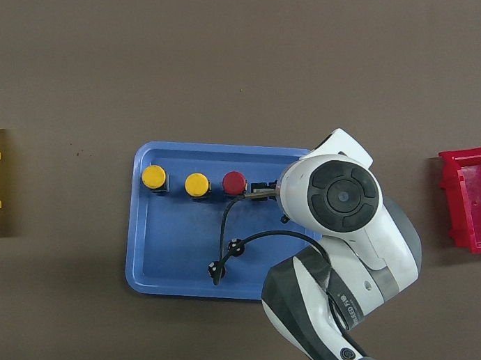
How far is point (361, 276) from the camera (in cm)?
48.9
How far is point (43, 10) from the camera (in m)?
0.889
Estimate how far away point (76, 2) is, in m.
0.892
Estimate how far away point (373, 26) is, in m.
0.890
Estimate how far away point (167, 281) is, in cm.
83.3
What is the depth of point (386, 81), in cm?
88.2
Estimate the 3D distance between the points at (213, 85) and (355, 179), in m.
0.491
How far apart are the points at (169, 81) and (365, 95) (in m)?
0.363
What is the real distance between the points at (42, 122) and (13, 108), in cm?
5.8
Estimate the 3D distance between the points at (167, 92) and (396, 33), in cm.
44.0
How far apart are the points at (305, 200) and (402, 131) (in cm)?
49.1
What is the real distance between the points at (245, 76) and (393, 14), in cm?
30.1
